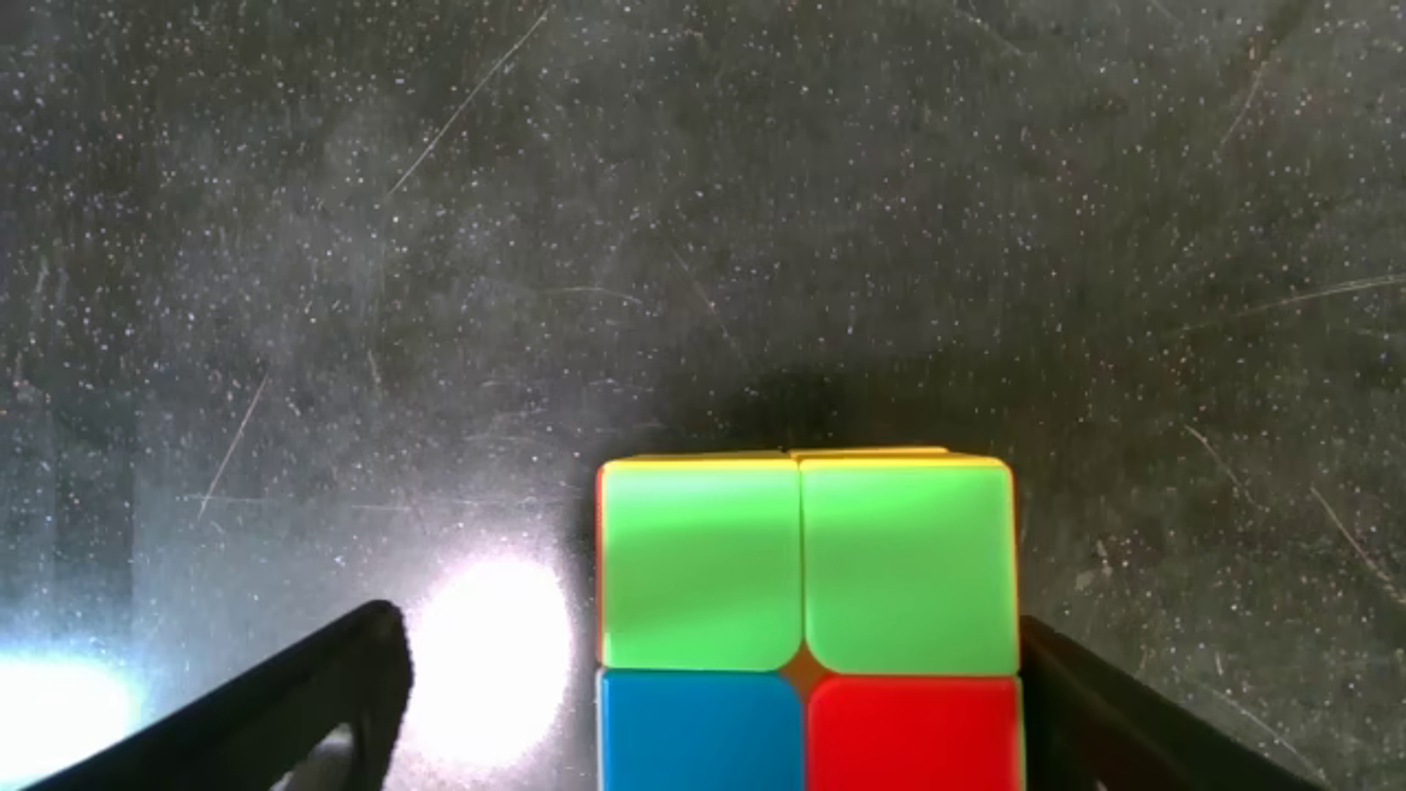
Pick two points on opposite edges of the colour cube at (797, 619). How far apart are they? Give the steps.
Actual span: about 4.8 cm
Endpoints: (600, 619), (1016, 619)
Apparent span = 1016 - 600 = 416 px
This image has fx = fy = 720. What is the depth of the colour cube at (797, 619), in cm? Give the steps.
Distance = focal length * actual span / apparent span = 720 * 4.8 / 416 = 8.3 cm
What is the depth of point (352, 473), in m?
0.145
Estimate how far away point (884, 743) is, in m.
0.082
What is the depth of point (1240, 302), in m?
0.130
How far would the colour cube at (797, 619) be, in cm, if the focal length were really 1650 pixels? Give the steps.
Distance = focal length * actual span / apparent span = 1650 * 4.8 / 416 = 19.0 cm
